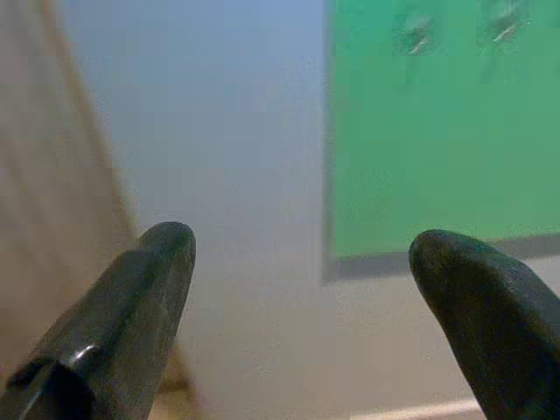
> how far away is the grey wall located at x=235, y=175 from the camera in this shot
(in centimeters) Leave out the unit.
46.7
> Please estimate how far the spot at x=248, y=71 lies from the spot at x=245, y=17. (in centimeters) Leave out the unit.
5.3
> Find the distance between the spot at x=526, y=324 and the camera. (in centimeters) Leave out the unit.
6.1
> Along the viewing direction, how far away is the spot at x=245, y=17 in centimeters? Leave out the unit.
37.5
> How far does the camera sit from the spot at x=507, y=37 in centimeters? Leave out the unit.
41.0
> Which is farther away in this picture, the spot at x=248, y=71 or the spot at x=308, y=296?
spot at x=308, y=296
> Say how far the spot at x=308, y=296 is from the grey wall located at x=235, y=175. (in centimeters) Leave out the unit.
24.7
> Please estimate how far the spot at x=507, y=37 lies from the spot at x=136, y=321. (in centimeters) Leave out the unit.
50.1
